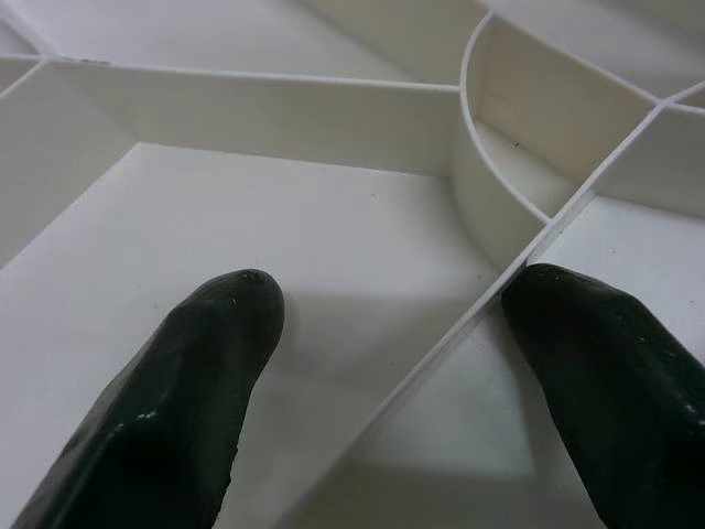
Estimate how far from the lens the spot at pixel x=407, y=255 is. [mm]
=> 116
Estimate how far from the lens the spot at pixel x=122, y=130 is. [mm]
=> 146
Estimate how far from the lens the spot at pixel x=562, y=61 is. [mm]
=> 96
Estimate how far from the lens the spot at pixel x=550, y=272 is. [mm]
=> 85
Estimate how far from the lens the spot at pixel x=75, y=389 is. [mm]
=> 109
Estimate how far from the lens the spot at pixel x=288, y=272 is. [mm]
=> 118
